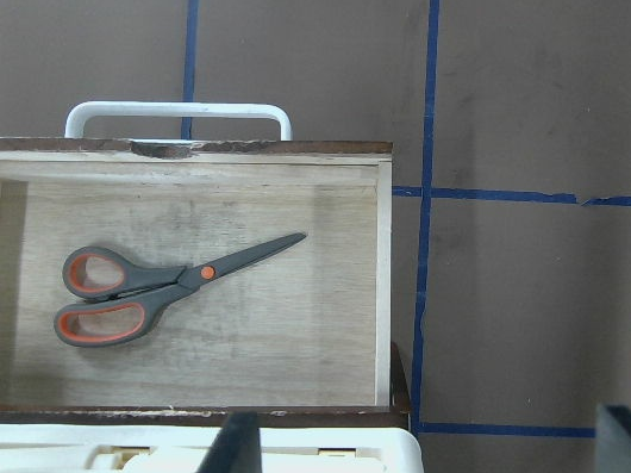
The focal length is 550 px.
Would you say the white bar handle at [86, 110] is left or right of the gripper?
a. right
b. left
b. left
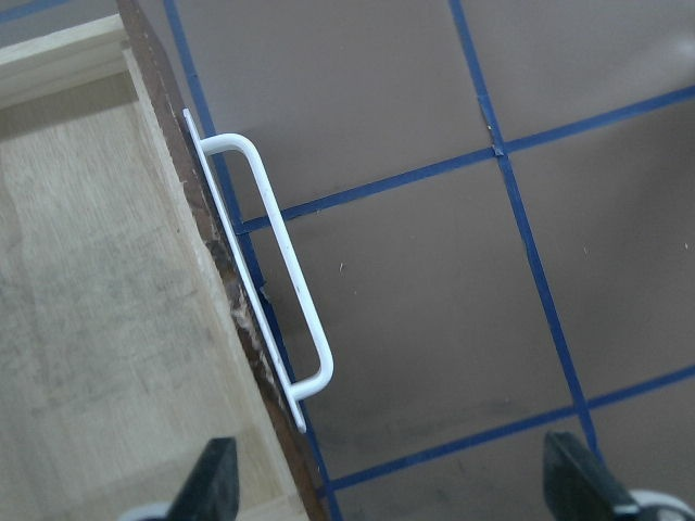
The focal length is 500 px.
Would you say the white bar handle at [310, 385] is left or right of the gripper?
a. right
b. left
b. left
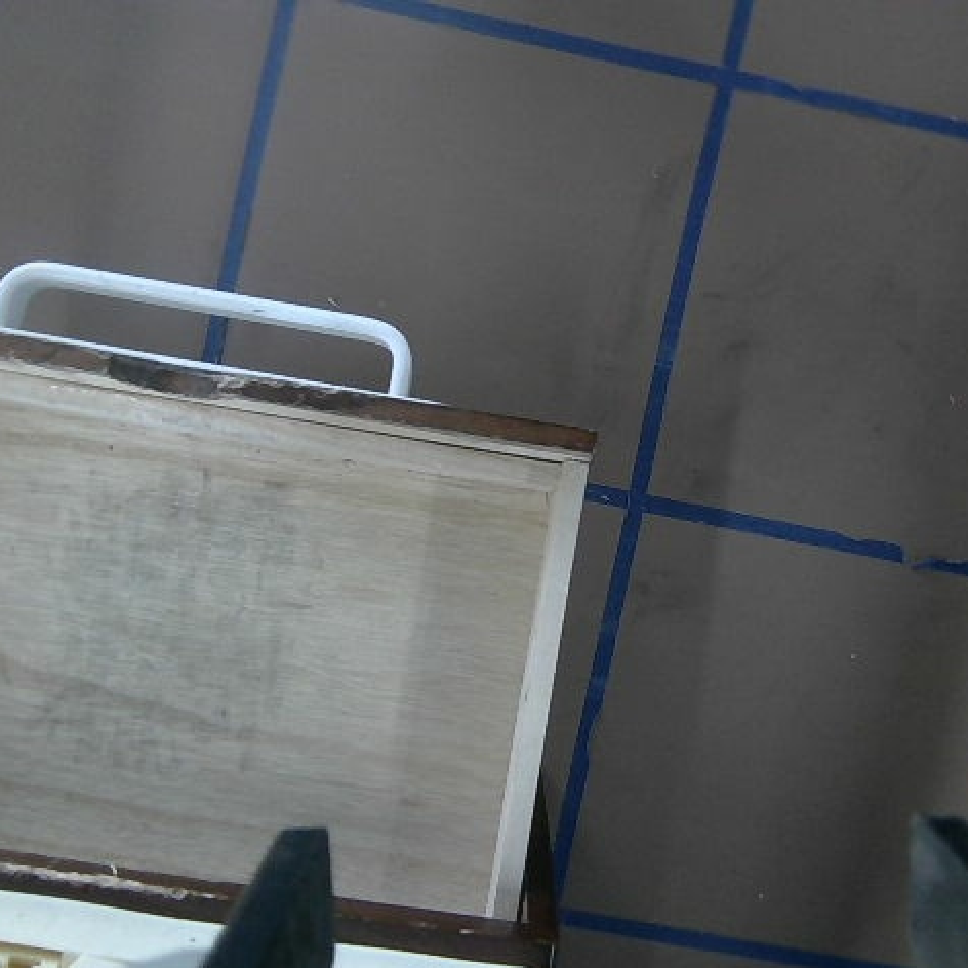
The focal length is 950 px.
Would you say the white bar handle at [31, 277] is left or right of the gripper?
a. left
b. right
a. left
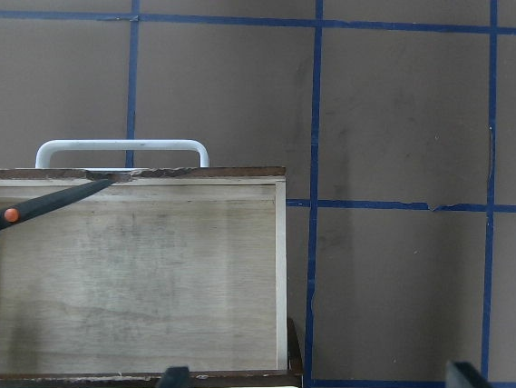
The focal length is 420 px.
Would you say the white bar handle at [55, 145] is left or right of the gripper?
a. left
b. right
a. left
